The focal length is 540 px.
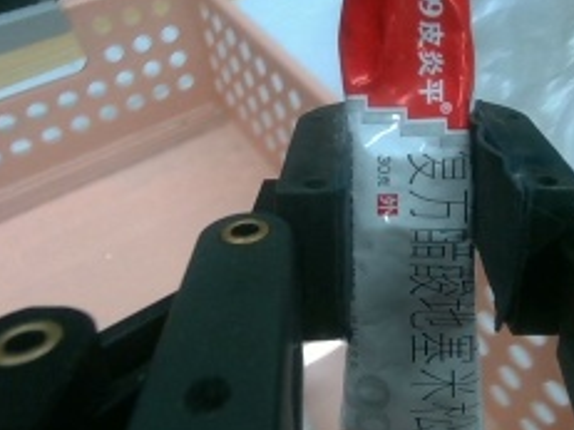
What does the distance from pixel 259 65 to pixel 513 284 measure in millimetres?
197

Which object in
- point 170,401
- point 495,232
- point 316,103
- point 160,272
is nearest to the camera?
point 170,401

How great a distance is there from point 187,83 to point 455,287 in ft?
0.849

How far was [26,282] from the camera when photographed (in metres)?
0.272

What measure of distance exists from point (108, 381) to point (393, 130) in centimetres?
5.3

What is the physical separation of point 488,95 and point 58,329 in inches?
11.86

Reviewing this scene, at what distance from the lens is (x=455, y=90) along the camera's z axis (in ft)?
0.270

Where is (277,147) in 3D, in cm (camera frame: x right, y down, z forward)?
(-0.4, -3.4, 27.5)

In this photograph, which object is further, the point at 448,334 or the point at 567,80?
the point at 567,80

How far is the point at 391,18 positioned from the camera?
82 mm

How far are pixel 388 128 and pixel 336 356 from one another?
0.524 ft

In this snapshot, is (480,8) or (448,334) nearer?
(448,334)

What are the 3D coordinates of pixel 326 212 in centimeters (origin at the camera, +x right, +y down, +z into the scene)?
(0.6, 0.0, 7.6)

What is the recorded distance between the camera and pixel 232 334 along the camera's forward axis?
5.9 centimetres

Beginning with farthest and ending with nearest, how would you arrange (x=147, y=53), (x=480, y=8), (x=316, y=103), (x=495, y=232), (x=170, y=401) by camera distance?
(x=480, y=8) → (x=147, y=53) → (x=316, y=103) → (x=495, y=232) → (x=170, y=401)

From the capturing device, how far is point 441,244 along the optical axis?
0.297 ft

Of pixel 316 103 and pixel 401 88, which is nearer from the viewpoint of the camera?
pixel 401 88

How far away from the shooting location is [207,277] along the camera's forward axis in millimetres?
68

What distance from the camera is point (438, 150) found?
0.085 m

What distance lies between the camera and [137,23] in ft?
0.939

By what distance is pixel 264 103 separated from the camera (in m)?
0.263

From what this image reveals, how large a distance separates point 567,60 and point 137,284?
0.962 feet

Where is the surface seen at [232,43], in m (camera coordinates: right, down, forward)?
(-0.026, -0.084, 0.266)
